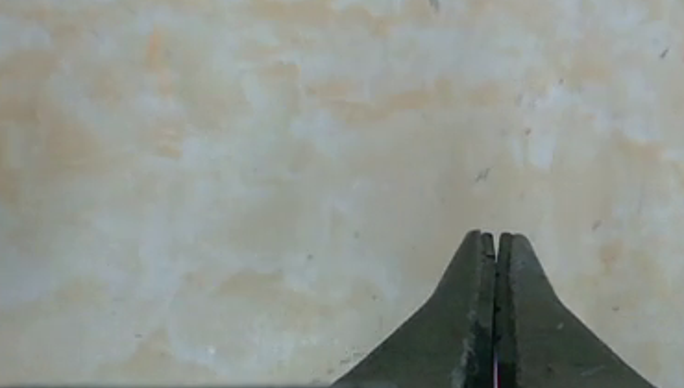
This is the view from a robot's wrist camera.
Input: Quick one: depth of the surface at x=267, y=289?
Output: 26.4 cm
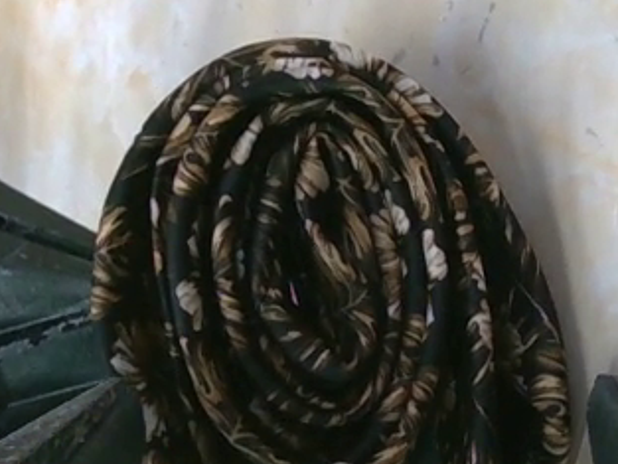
Input: Quick one: depth of the surface at x=587, y=320?
Output: 15.0 cm
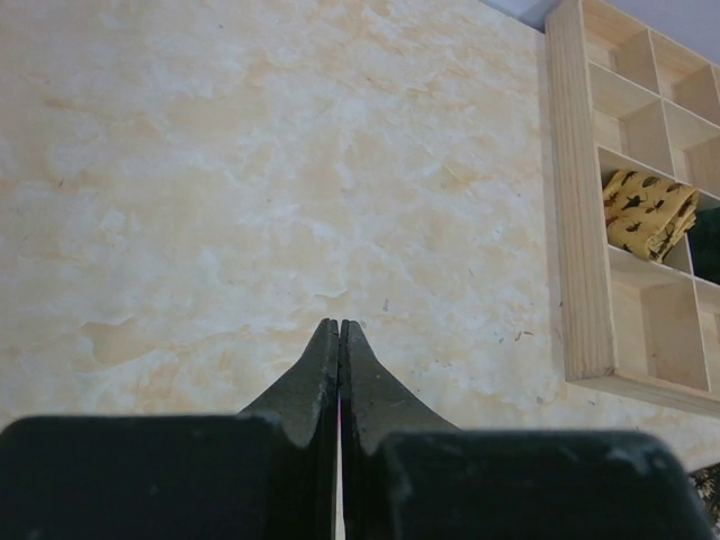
Input: Quick one: depth of the surface at x=437, y=403?
Output: 36.4 cm
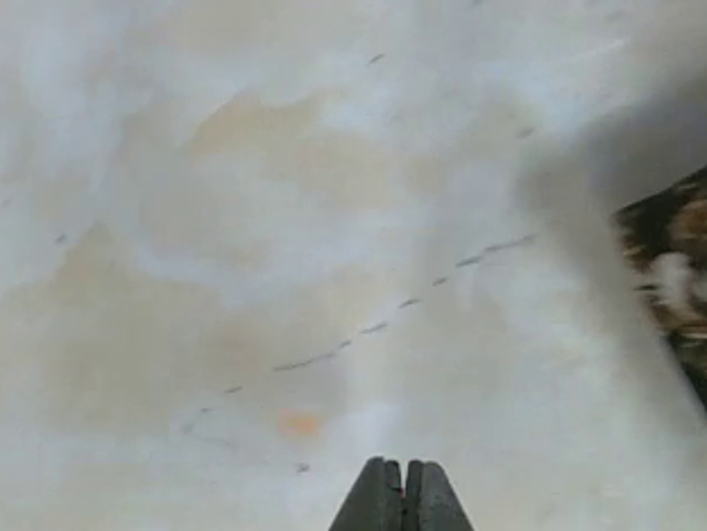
Input: Quick one: depth of the surface at x=14, y=137?
Output: 15.3 cm
